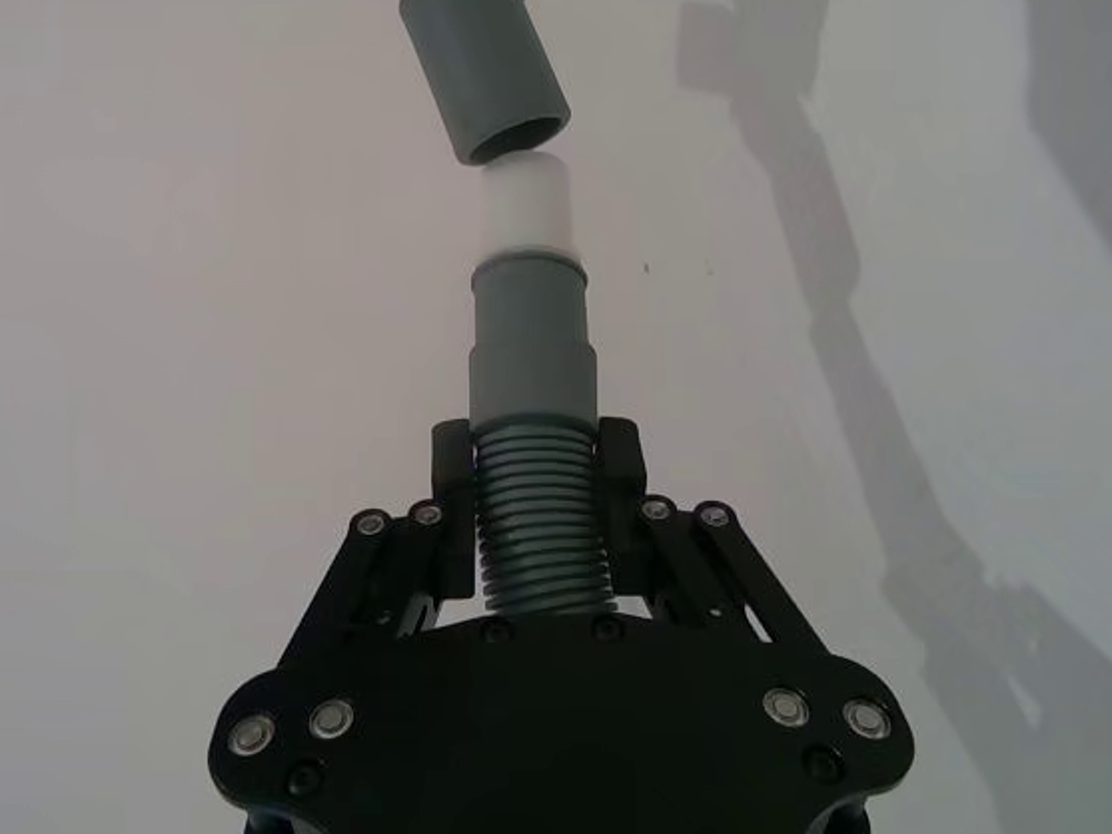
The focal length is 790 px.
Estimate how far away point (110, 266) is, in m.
0.37
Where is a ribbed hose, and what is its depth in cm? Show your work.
Location: (538, 519)
Edge pixels: (479, 523), (595, 515)
Size in pixels = √((595 - 479)² + (523 - 515)²) = 116 px
Real size ≈ 2.1 cm
Distance from the camera = focal length × real size / size in pixels = 790 × 2.1 / 116 = 14.3 cm
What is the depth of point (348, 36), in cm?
32.7
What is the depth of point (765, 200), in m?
0.21
